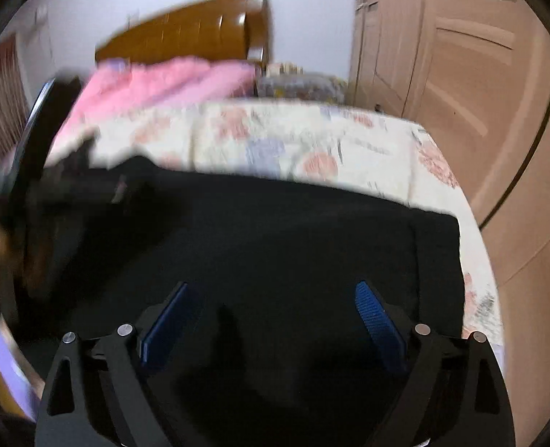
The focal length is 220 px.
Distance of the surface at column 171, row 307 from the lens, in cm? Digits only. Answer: 8.7
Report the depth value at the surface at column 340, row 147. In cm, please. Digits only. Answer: 28.9
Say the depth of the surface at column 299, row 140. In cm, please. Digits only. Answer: 30.2
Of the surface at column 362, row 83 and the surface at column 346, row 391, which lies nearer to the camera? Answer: surface at column 346, row 391
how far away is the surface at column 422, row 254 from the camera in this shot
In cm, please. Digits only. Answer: 14.6
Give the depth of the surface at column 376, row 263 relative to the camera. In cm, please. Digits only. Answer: 15.6
